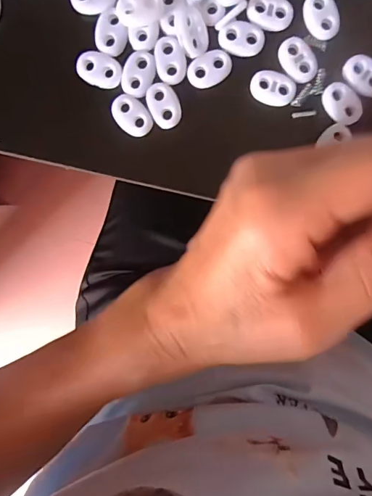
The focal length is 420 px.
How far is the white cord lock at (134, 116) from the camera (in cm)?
21.1
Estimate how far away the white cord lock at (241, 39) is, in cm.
20.6
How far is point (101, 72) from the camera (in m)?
0.209
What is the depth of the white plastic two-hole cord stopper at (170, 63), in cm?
20.7
